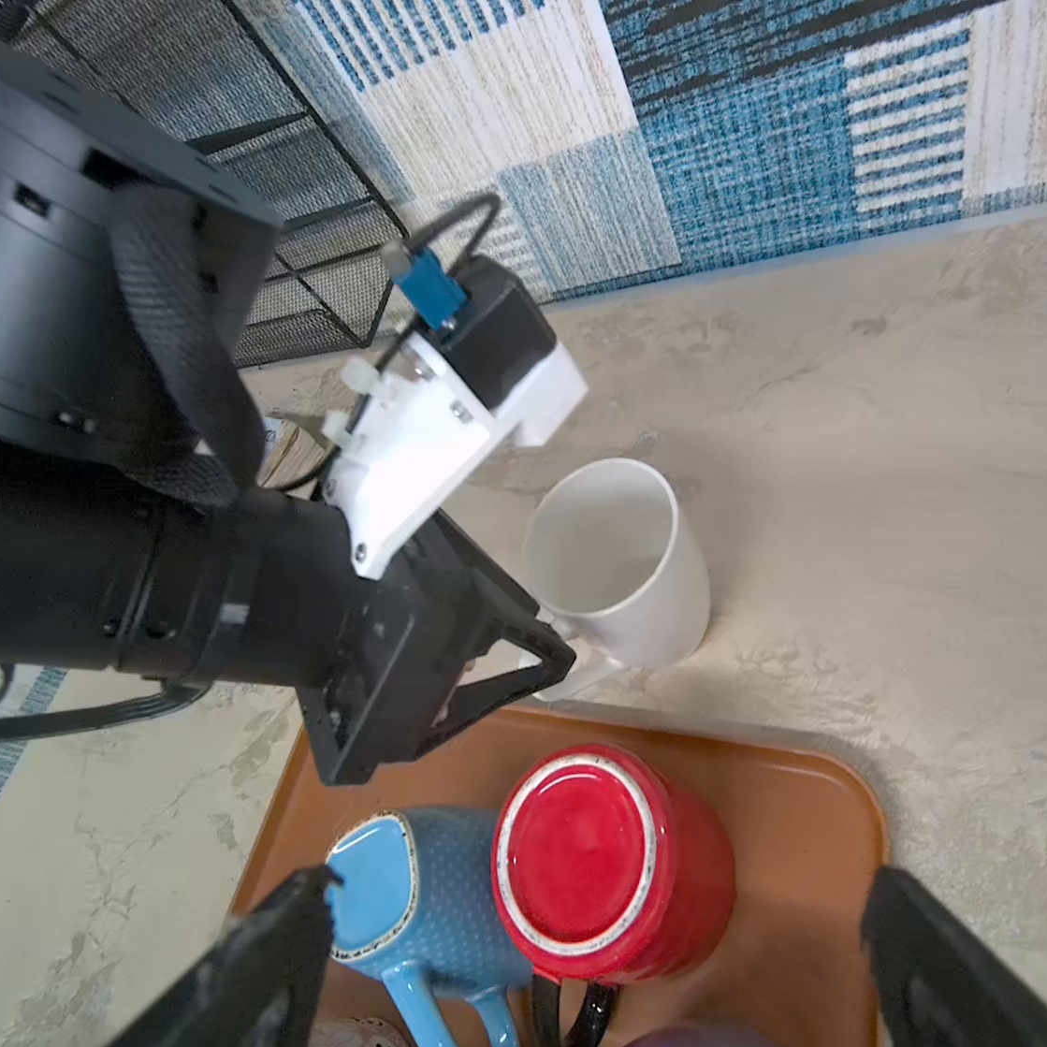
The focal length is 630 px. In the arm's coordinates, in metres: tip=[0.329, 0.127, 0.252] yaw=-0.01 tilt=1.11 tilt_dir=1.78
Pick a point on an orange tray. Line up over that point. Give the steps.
Orange tray: at (787, 972)
Spot straight below the gripper: (813, 975)
Error right in the image ≈ -0.011 m
Error up in the image ≈ 0.002 m
Image right, in the arm's axes = (cos(yaw), sin(yaw)) = (cos(-0.01), sin(-0.01)) = (1.000, -0.010)
Image up, in the arm's axes = (-sin(yaw), cos(yaw)) = (0.010, 1.000)
Move = error right × image right + error up × image up = -0.011 × (1.000, -0.010) + 0.002 × (0.010, 1.000) = (-0.011, 0.002) m
Goal = tip + move = (0.329, 0.127) + (-0.011, 0.002) = (0.318, 0.129) m
Length of the move = √((-0.011)² + 0.002²) = 0.011 m
Lined up to begin with (within 0.02 m)? 0.011 < 0.02, so yes
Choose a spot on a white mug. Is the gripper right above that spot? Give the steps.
White mug: at (649, 605)
Spot straight below the gripper: (813, 975)
Error right in the image ≈ -0.038 m
Error up in the image ≈ 0.139 m
Image right, in the arm's axes = (cos(yaw), sin(yaw)) = (cos(-0.01), sin(-0.01)) = (1.000, -0.010)
Image up, in the arm's axes = (-sin(yaw), cos(yaw)) = (0.010, 1.000)
Move = error right × image right + error up × image up = -0.038 × (1.000, -0.010) + 0.139 × (0.010, 1.000) = (-0.037, 0.139) m
Goal = tip + move = (0.329, 0.127) + (-0.037, 0.139) = (0.292, 0.266) m
Length of the move = √((-0.037)² + 0.139²) = 0.144 m
Lined up (within 0.02 m)? 0.144 ≥ 0.02, so no
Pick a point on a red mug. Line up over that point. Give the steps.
Red mug: at (612, 879)
Spot straight below the gripper: (813, 975)
Error right in the image ≈ -0.057 m
Error up in the image ≈ 0.028 m
Image right, in the arm's axes = (cos(yaw), sin(yaw)) = (cos(-0.01), sin(-0.01)) = (1.000, -0.010)
Image up, in the arm's axes = (-sin(yaw), cos(yaw)) = (0.010, 1.000)
Move = error right × image right + error up × image up = -0.057 × (1.000, -0.010) + 0.028 × (0.010, 1.000) = (-0.057, 0.029) m
Goal = tip + move = (0.329, 0.127) + (-0.057, 0.029) = (0.272, 0.156) m
Length of the move = √((-0.057)² + 0.029²) = 0.064 m
Lined up to begin with (within 0.02 m)? 0.064 ≥ 0.02, so no
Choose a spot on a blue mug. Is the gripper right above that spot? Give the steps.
Blue mug: at (418, 929)
Spot straight below the gripper: (813, 975)
Error right in the image ≈ -0.135 m
Error up in the image ≈ 0.015 m
Image right, in the arm's axes = (cos(yaw), sin(yaw)) = (cos(-0.01), sin(-0.01)) = (1.000, -0.010)
Image up, in the arm's axes = (-sin(yaw), cos(yaw)) = (0.010, 1.000)
Move = error right × image right + error up × image up = -0.135 × (1.000, -0.010) + 0.015 × (0.010, 1.000) = (-0.135, 0.016) m
Goal = tip + move = (0.329, 0.127) + (-0.135, 0.016) = (0.194, 0.143) m
Length of the move = √((-0.135)² + 0.016²) = 0.136 m
Lined up (within 0.02 m)? 0.136 ≥ 0.02, so no
